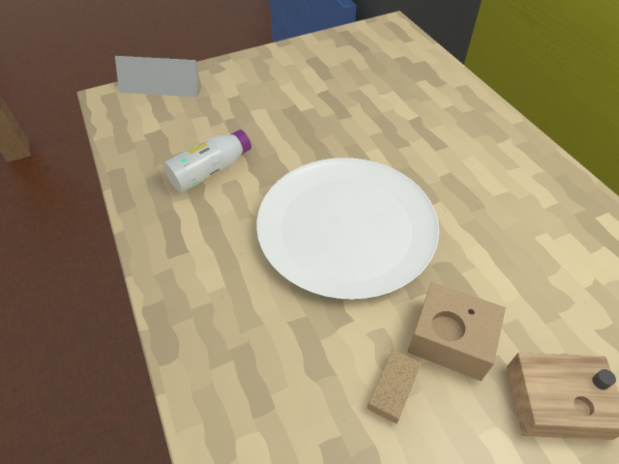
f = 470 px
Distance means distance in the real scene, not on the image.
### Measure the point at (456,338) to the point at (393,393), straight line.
7.9 centimeters

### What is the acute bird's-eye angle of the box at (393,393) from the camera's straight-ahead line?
28°

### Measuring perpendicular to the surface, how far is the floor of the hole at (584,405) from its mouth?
0.8 centimeters

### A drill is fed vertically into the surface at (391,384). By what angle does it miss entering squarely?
0°

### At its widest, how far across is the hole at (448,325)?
3.1 centimeters

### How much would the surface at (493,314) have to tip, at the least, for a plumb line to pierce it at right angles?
0°

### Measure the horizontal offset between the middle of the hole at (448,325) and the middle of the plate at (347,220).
17.1 centimeters

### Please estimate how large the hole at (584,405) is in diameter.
1.6 centimeters

